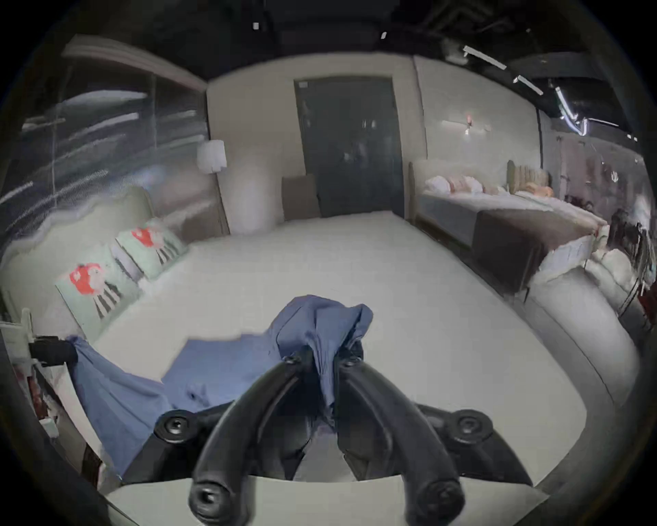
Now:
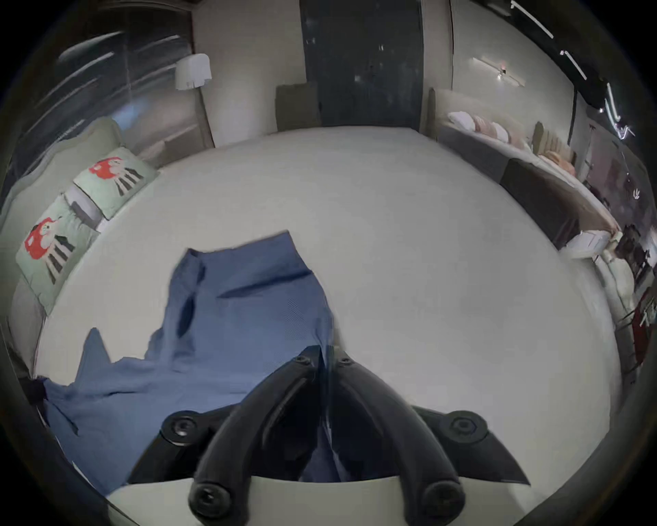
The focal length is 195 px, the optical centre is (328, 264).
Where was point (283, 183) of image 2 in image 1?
[301, 276]
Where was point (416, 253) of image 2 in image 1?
[373, 308]
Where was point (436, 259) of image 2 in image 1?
[383, 310]
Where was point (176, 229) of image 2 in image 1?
[237, 303]
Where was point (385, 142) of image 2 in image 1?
[366, 234]
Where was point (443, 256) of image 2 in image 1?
[387, 308]
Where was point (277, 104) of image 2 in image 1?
[284, 198]
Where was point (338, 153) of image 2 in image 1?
[334, 251]
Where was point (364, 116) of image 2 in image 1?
[356, 198]
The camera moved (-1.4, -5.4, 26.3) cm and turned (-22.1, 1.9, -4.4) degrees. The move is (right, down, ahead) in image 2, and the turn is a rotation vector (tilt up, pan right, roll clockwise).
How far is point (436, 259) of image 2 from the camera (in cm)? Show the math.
Same point in image 1: (383, 310)
Lens distortion: too large to triangulate
Depth ≈ 21.7 cm
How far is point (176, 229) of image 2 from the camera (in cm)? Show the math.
Same point in image 1: (237, 303)
Lens distortion: too large to triangulate
Depth ≈ 30.4 cm
